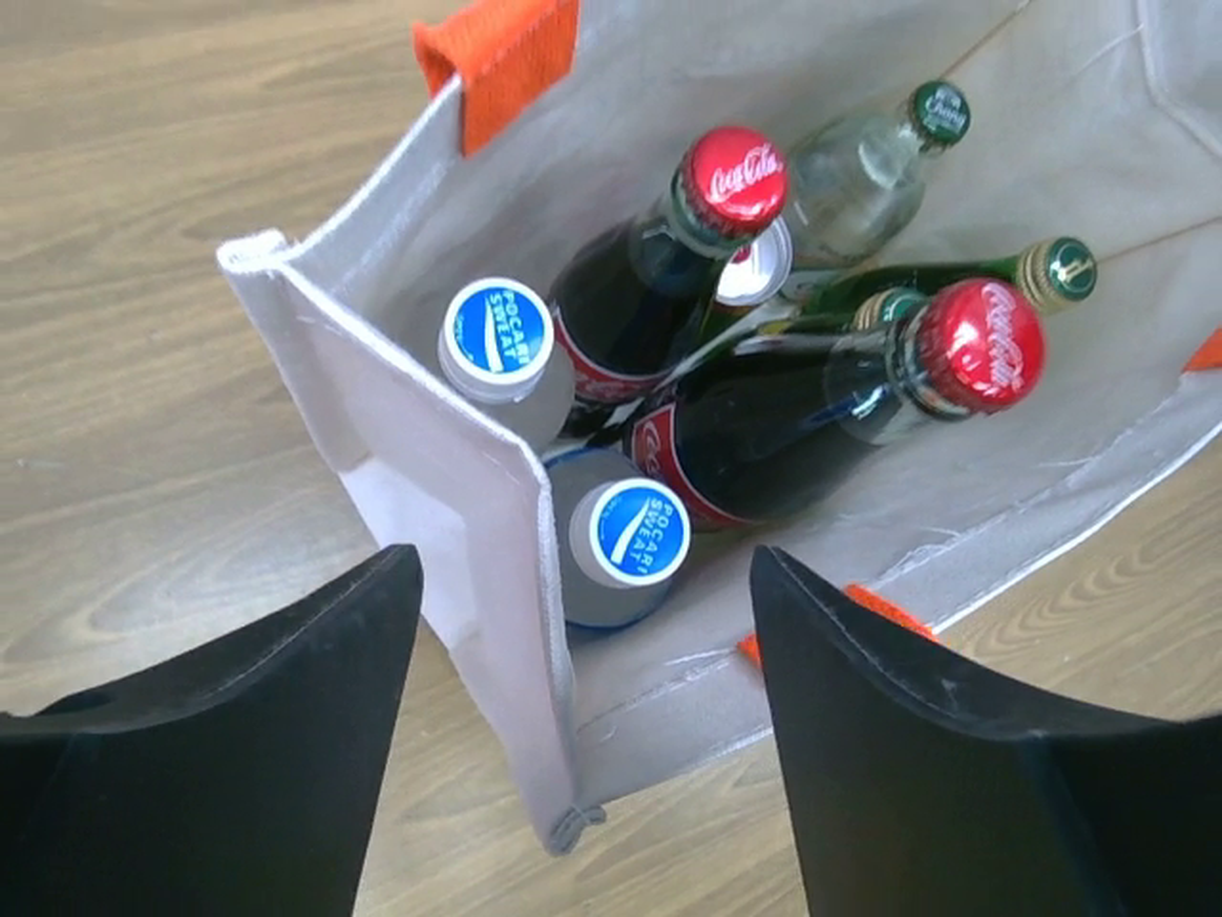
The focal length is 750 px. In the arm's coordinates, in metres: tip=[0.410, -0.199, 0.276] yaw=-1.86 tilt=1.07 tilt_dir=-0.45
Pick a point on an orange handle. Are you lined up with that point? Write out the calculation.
Orange handle: pixel (510, 48)
Spot straight below the gripper: (473, 584)
Offset right in the image ~ -0.017 m (measured in the arm's xy plane; from this camera angle, the point appears right of the landing spot)
Offset up in the image ~ 0.110 m
Image right, in the arm's axes = (cos(yaw), sin(yaw)) = (cos(-1.86), sin(-1.86)) = (-0.285, -0.958)
Image up, in the arm's axes = (-sin(yaw), cos(yaw)) = (0.958, -0.285)
Move = offset right * image right + offset up * image up = -0.017 * (-0.285, -0.958) + 0.110 * (0.958, -0.285) = (0.110, -0.015) m
Goal = tip + move = (0.410, -0.199) + (0.110, -0.015) = (0.520, -0.214) m
Distance to move = sqrt(0.110**2 + (-0.015)**2) = 0.111 m
Lined up (within 0.02 m)? 0.111 >= 0.02, so no
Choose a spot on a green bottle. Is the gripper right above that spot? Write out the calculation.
Green bottle: pixel (1054, 272)
Spot straight below the gripper: (473, 584)
Offset right in the image ~ 0.198 m
Offset up in the image ~ 0.112 m
Image right, in the arm's axes = (cos(yaw), sin(yaw)) = (cos(-1.86), sin(-1.86)) = (-0.285, -0.958)
Image up, in the arm's axes = (-sin(yaw), cos(yaw)) = (0.958, -0.285)
Move = offset right * image right + offset up * image up = 0.198 * (-0.285, -0.958) + 0.112 * (0.958, -0.285) = (0.051, -0.222) m
Goal = tip + move = (0.410, -0.199) + (0.051, -0.222) = (0.461, -0.421) m
Distance to move = sqrt(0.051**2 + (-0.222)**2) = 0.228 m
Lined up (within 0.02 m)? 0.228 >= 0.02, so no
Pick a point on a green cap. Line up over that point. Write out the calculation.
Green cap: pixel (940, 106)
Spot straight below the gripper: (473, 584)
Offset right in the image ~ 0.167 m
Offset up in the image ~ 0.189 m
Image right, in the arm's axes = (cos(yaw), sin(yaw)) = (cos(-1.86), sin(-1.86)) = (-0.285, -0.958)
Image up, in the arm's axes = (-sin(yaw), cos(yaw)) = (0.958, -0.285)
Move = offset right * image right + offset up * image up = 0.167 * (-0.285, -0.958) + 0.189 * (0.958, -0.285) = (0.133, -0.214) m
Goal = tip + move = (0.410, -0.199) + (0.133, -0.214) = (0.543, -0.413) m
Distance to move = sqrt(0.133**2 + (-0.214)**2) = 0.252 m
Lined up before the move (within 0.02 m)? 0.252 >= 0.02, so no
